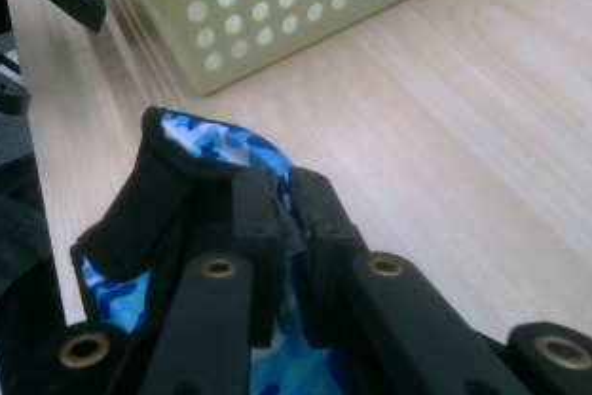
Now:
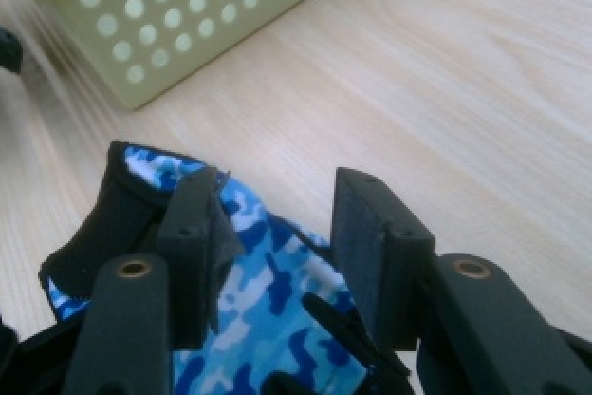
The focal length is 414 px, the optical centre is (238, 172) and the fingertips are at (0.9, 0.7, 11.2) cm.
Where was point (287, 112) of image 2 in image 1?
[361, 124]
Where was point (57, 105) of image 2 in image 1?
[127, 77]
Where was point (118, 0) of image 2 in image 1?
out of view
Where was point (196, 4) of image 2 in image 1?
[286, 0]
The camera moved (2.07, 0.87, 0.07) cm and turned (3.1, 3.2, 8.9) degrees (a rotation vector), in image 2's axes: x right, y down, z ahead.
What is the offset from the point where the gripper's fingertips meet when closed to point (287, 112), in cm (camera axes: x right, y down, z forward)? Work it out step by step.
Match in image 1: (361, 124)
Lens distortion: small
Without the rotation = (361, 124) rotated by (-3.1, -3.2, -8.9) degrees = (329, 131)
Parallax in x = 329 - 287 = 42 px
Pixels from centre = 329 - 238 = 91 px
Depth = (focal length · move right - pixels from centre · move ahead) / parallax = (414 · 2.07 - 91 · 0.07) / 42 = (856.98 - 6.37) / 42 = 850.61 / 42 = 20.3 cm
Right of the camera = (x - centre x) · depth / focal length = (287 - 238) · 20.3 / 414 = 2.4 cm
Down from the camera = (y - centre y) · depth / focal length = (112 - 172) · 20.3 / 414 = -2.9 cm
Offset = (right, down, depth) - fingertips = (2.4, -2.9, 20.3) - (0.9, 0.7, 11.2) = (1.5, -3.6, 9.1) cm
Between the fingers? no
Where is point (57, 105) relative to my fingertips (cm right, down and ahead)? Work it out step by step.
Match in image 1: (127, 77)
Lens distortion: small
Without the rotation = (127, 77) rotated by (-3.1, -3.2, -8.9) degrees = (91, 119)
Parallax in x = 91 - 57 = 34 px
Pixels from centre = 91 - 238 = -147 px
Depth = (focal length · move right - pixels from centre · move ahead) / parallax = (414 · 2.07 - (-147) · 0.07) / 34 = (856.98 - (-10.29)) / 34 = 867.27 / 34 = 25.5 cm
Right of the camera = (x - centre x) · depth / focal length = (57 - 238) · 25.5 / 414 = -11.1 cm
Down from the camera = (y - centre y) · depth / focal length = (105 - 172) · 25.5 / 414 = -4.1 cm
Offset = (right, down, depth) - fingertips = (-11.1, -4.1, 25.5) - (0.9, 0.7, 11.2) = (-12.0, -4.8, 14.3) cm
Between the fingers? no
